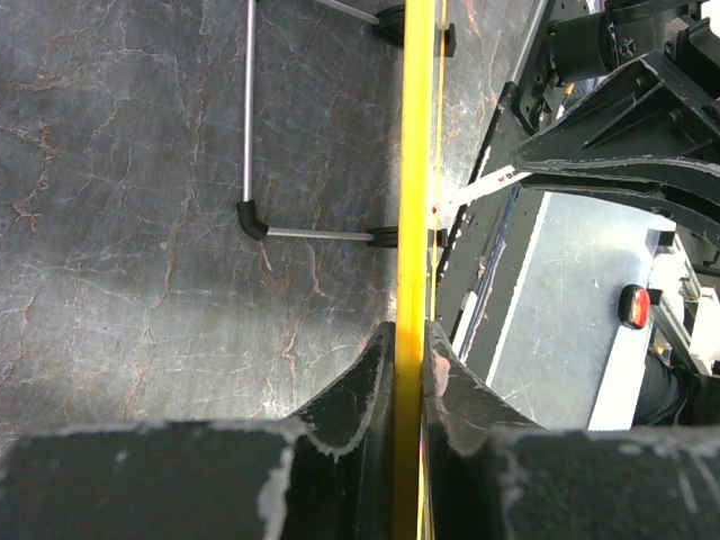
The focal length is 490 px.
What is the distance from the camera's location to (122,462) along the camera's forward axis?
3.6 centimetres

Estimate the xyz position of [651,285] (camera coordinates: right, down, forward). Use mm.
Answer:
(501, 26, 784)

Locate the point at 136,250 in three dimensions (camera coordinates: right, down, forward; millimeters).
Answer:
(-114, -10, 263)

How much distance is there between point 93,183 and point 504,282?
0.371 metres

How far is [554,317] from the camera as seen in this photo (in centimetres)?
56.6

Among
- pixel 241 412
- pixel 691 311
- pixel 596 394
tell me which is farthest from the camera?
pixel 691 311

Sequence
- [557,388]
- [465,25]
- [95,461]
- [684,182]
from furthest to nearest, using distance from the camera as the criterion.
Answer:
[557,388] > [465,25] > [684,182] > [95,461]

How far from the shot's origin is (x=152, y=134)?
26.3cm

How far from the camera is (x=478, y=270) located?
1.507ft

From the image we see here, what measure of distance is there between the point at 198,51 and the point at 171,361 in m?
0.170

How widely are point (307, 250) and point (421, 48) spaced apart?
238 mm

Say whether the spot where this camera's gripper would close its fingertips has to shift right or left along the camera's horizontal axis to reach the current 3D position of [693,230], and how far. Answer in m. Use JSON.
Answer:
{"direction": "right", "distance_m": 0.150}

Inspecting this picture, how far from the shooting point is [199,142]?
0.915 feet

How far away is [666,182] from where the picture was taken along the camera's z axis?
0.209 m

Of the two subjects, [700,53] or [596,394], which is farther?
[596,394]

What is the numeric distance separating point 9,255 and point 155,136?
3.40 inches

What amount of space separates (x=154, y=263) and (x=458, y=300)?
26.5cm

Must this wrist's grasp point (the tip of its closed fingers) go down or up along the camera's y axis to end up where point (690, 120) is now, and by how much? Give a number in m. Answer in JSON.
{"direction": "up", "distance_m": 0.087}

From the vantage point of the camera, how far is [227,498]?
0.033 meters

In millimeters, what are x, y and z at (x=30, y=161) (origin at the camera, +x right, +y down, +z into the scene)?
(-145, -48, 232)

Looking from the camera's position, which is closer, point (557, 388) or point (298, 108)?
point (298, 108)

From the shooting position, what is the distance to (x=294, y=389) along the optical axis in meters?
0.334

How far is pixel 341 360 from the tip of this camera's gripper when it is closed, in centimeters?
21.6

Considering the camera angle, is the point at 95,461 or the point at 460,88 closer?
the point at 95,461

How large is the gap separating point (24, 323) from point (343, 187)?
7.75 inches

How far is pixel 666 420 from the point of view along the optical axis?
965mm

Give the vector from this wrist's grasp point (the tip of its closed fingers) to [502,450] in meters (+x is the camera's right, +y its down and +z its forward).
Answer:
(-0.005, -0.006, -0.115)
